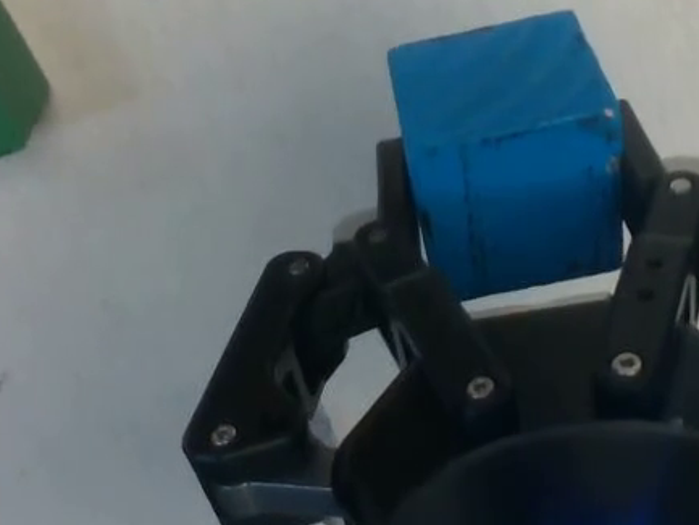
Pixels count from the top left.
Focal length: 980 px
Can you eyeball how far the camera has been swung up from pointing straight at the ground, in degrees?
Approximately 37°.
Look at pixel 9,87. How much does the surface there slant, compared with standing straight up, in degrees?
Approximately 1°.
